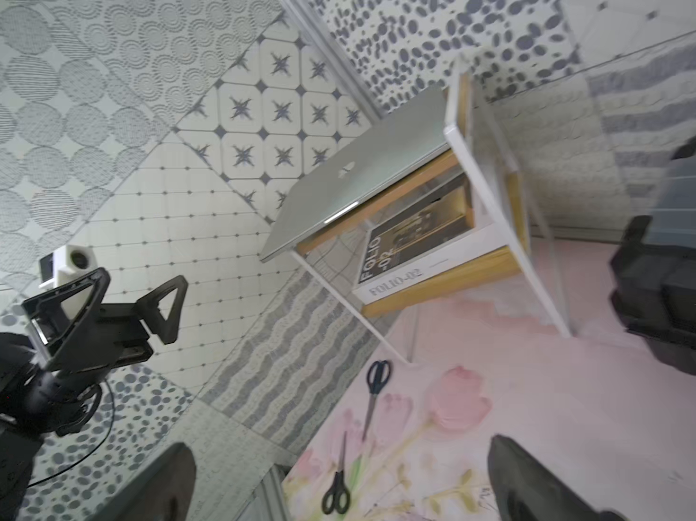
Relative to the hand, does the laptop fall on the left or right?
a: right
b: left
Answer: a
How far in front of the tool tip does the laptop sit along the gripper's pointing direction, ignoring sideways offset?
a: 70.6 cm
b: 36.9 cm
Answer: b
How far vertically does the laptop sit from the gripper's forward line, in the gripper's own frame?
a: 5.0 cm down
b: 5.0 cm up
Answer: b
